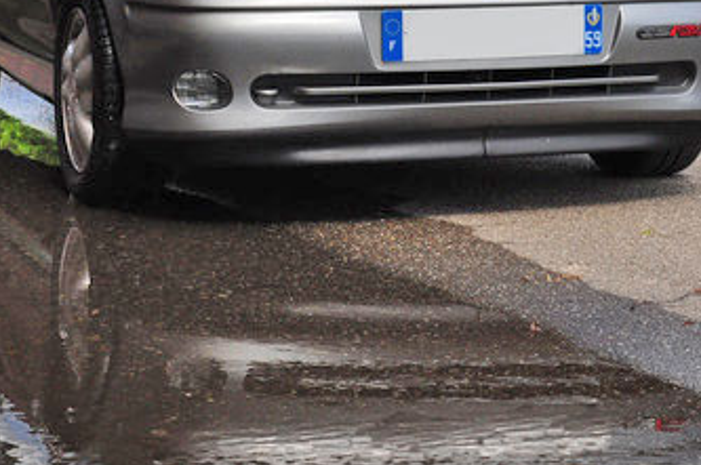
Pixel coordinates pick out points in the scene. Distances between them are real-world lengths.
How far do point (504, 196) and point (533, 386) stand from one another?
2.59m

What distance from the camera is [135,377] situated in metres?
4.17

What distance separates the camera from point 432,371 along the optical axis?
4.22m

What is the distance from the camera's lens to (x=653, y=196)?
6.68 m

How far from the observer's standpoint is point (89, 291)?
5.06 metres

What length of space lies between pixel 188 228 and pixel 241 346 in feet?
5.13

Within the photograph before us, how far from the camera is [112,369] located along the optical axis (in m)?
4.24

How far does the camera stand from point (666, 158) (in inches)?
273

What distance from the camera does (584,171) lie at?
285 inches

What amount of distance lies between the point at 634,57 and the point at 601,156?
38.0 inches

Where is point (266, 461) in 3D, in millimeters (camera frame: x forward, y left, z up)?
(3536, 149, -407)

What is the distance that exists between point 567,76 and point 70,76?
1.64 meters

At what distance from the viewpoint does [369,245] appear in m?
5.73

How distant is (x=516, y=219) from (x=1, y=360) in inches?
90.5

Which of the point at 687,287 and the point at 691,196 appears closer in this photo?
the point at 687,287

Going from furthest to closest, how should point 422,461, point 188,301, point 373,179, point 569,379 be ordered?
point 373,179 → point 188,301 → point 569,379 → point 422,461

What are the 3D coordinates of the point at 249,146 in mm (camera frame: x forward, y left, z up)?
(5934, 304, 261)

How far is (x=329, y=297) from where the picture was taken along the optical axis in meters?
4.99

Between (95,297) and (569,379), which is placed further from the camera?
(95,297)

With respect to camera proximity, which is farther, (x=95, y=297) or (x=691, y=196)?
(x=691, y=196)

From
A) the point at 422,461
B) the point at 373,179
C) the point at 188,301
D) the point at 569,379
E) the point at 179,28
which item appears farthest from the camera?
the point at 373,179

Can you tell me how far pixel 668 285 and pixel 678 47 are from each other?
4.48 ft

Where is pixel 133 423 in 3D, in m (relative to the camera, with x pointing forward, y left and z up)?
(3.79, 0.41, -0.36)
